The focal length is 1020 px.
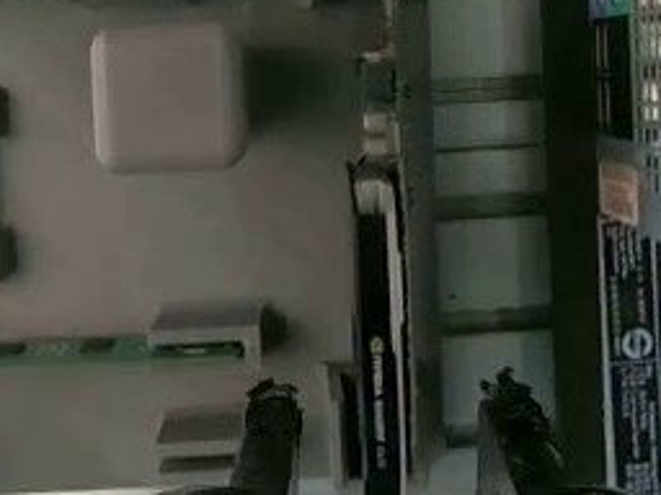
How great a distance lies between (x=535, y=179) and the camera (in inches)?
13.61

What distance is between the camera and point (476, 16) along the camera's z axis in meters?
0.336

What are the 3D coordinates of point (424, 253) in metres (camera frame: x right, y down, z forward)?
(0.031, 0.002, 0.337)

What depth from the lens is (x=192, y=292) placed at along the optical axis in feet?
1.135

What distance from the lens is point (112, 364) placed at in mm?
324

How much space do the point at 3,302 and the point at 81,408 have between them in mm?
44

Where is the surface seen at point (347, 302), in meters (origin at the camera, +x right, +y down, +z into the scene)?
(0.006, 0.018, 0.348)

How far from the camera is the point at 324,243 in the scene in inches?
13.56

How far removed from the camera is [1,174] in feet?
1.103

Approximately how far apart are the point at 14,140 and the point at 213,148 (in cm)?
16.0

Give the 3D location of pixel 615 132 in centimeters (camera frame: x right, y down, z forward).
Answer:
(8.6, -3.5, 30.3)

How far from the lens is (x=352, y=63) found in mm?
334

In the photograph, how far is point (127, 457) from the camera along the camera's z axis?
353 mm

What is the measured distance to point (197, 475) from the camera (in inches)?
13.16

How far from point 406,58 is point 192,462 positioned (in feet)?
0.486
